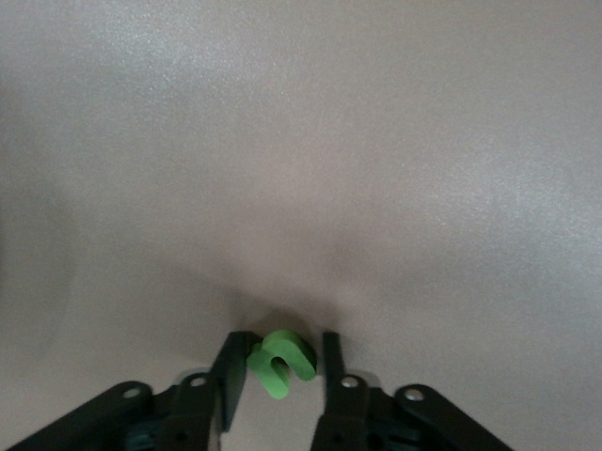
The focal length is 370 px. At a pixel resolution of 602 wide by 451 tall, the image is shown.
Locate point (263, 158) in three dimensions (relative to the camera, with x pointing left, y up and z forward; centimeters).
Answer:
(1.6, 2.8, 14.3)

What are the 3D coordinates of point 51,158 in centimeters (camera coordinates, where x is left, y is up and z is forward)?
(10.4, 2.9, 14.8)

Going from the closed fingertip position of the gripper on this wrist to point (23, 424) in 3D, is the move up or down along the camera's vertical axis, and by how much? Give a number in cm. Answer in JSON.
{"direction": "down", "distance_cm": 3.0}

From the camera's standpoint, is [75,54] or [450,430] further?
[75,54]

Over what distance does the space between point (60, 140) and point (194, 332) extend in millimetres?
96

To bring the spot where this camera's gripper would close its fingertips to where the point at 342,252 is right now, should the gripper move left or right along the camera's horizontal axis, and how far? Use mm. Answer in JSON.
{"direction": "right", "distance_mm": 26}

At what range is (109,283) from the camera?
0.514 feet

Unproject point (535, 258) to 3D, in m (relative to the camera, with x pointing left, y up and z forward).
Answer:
(-0.092, -0.012, 0.144)

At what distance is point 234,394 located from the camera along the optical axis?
0.14 meters

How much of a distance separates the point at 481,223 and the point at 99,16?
0.548 ft

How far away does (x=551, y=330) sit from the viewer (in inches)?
5.86

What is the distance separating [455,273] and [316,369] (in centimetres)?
7.0

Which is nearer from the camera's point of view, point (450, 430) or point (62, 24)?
point (450, 430)

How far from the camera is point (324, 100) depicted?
0.14m

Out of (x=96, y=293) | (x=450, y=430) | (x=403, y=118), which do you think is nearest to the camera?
(x=450, y=430)

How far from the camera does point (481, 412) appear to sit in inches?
6.20

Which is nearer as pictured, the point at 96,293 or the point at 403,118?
the point at 403,118

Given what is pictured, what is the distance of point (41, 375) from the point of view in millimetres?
167

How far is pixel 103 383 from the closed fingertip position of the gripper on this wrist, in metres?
0.08

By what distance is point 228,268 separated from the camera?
0.15 meters

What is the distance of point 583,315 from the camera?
14.7 cm

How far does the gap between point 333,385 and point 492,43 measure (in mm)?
132

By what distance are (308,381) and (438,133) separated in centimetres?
11.7

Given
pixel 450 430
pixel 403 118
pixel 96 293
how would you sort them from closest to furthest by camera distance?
pixel 450 430 → pixel 403 118 → pixel 96 293

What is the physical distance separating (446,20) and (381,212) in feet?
0.24

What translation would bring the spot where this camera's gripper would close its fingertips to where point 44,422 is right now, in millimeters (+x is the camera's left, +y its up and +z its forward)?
(112, -29, 7)

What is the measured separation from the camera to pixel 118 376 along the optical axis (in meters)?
0.17
